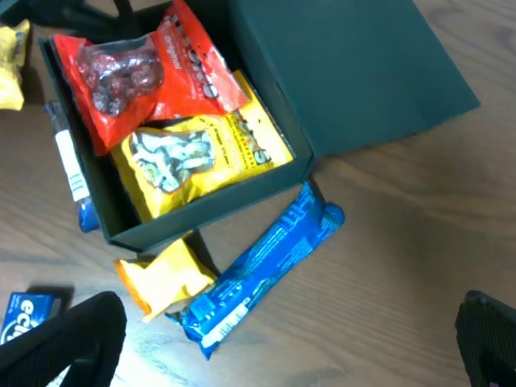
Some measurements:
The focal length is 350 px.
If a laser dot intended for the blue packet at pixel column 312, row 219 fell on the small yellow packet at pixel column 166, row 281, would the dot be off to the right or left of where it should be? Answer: left
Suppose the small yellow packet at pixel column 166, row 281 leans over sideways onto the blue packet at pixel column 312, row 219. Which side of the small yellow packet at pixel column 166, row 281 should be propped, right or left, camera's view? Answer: right
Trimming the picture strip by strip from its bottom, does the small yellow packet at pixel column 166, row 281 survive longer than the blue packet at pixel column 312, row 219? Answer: no
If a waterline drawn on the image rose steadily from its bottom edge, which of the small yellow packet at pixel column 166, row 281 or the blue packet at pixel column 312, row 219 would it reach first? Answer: the small yellow packet
